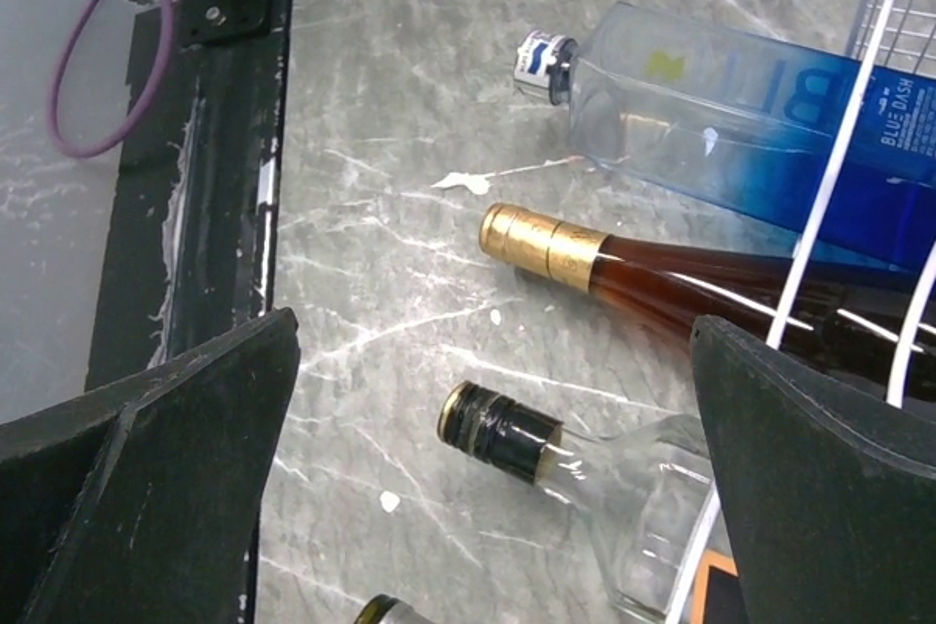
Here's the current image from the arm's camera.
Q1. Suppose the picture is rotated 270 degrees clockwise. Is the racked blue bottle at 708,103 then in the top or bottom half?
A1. top

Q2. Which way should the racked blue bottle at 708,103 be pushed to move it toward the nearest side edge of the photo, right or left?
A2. right

